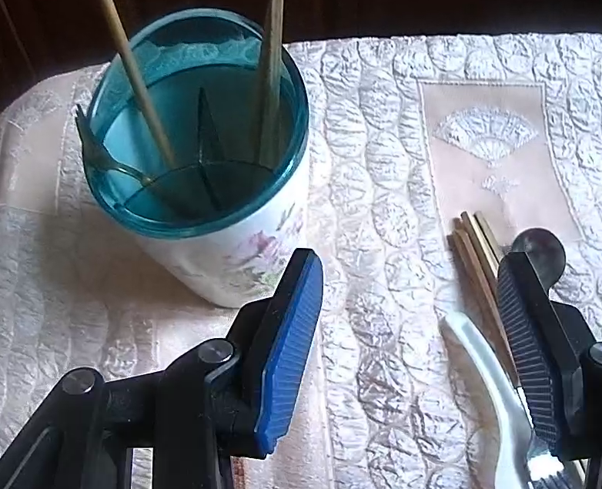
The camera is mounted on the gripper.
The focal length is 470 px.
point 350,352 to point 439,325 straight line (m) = 0.06
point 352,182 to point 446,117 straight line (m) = 0.09
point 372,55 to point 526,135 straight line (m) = 0.14
